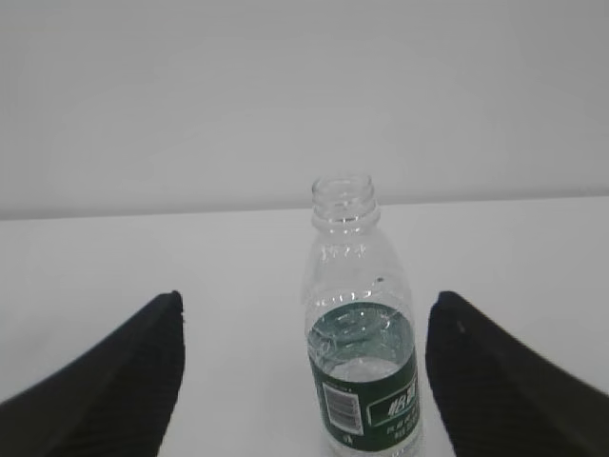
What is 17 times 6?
It's 102.

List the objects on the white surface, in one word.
Bottle

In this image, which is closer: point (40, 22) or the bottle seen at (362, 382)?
the bottle seen at (362, 382)

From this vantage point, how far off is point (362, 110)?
527 millimeters

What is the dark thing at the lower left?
It is one of the gripper's fingers.

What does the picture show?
An uncapped clear plastic bottle with a green label stands on a white surface between two dark gripper fingers.

